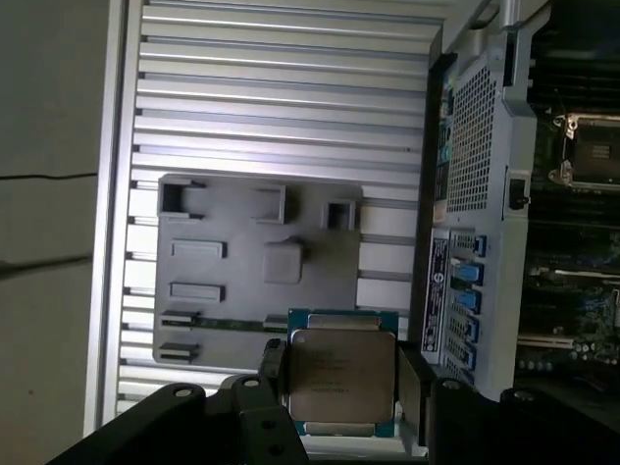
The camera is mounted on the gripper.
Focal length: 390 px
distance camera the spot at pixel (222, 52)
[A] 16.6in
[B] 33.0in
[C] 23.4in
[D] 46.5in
[A]
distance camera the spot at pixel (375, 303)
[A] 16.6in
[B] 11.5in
[A]
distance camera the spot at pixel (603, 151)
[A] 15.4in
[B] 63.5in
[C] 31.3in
[A]
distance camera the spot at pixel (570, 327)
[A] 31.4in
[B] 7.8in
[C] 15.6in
[C]
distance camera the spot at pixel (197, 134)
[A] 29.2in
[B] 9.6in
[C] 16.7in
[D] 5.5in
[C]
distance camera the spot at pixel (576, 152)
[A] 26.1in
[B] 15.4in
[B]
